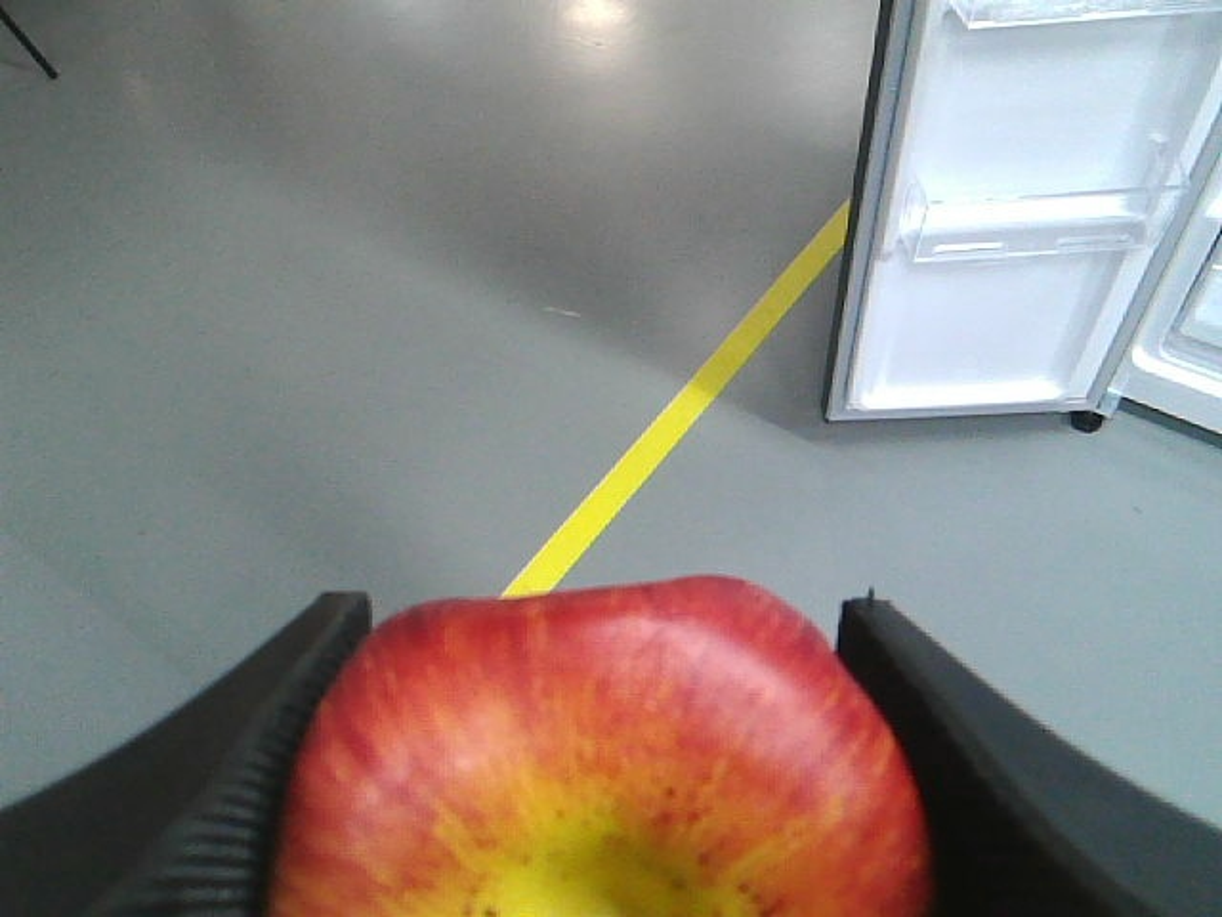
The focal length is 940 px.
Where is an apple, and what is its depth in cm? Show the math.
Location: (652, 749)
Edges: (304, 746), (896, 746)
Span in pixels = 896 - 304 = 592 px
Physical span ≈ 5.7 cm
Depth = focal length * physical span / span in pixels = 940 * 5.7 / 592 = 9.1 cm
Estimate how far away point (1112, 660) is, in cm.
117.3
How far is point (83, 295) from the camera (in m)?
1.804
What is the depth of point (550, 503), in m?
1.395
